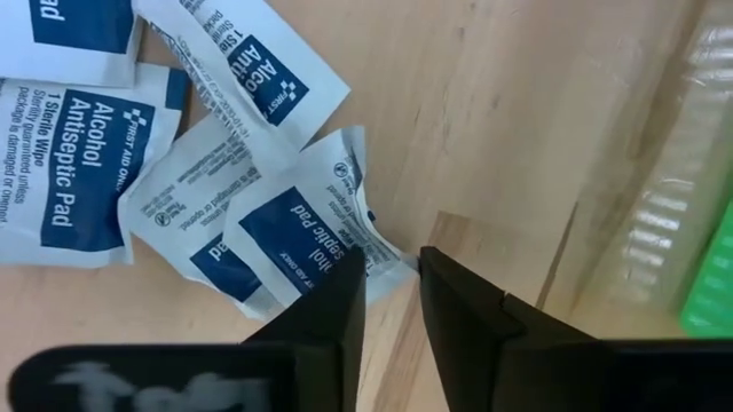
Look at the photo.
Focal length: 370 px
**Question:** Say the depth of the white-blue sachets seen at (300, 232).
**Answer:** ~10.2 cm

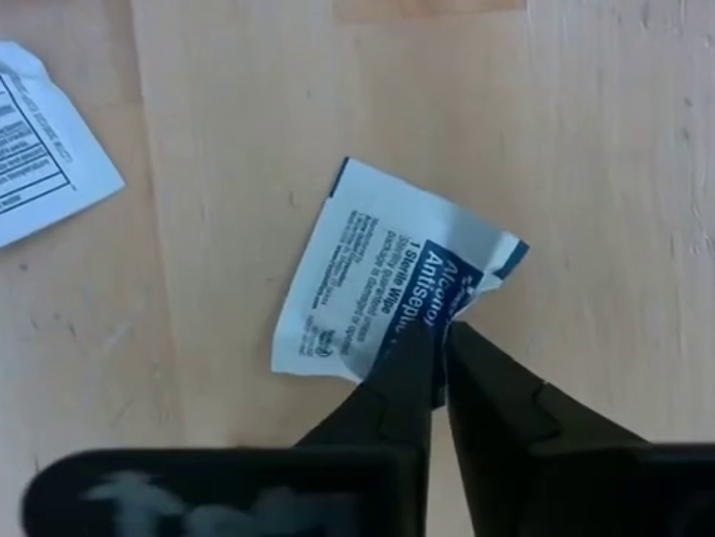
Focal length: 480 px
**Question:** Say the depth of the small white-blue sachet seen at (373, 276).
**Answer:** ~10.6 cm

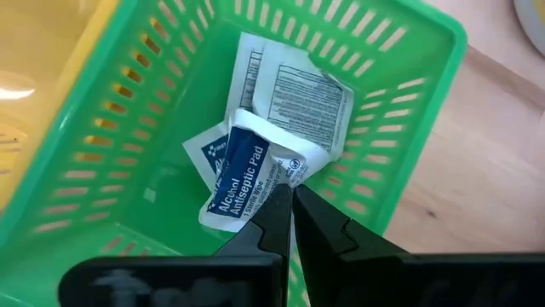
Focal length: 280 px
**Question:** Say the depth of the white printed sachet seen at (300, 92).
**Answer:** ~13.6 cm

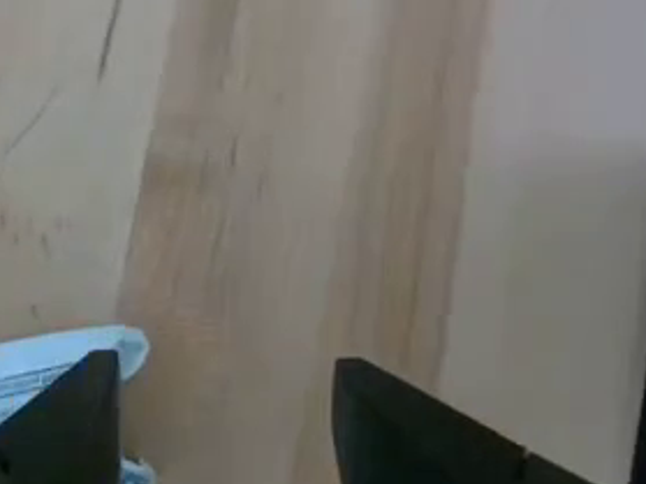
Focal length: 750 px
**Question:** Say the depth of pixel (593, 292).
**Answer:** ~19.9 cm

